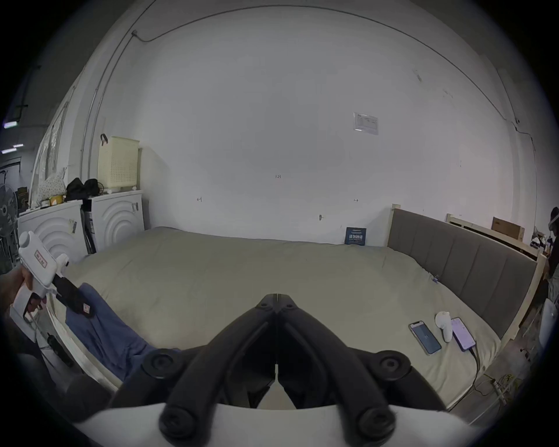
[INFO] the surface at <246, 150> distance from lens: 115 centimeters
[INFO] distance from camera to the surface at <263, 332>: 7 centimeters
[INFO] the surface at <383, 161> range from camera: 110 centimeters
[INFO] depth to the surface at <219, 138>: 114 centimeters
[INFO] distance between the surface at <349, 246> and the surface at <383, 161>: 74 centimeters
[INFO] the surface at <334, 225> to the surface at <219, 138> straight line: 113 centimeters
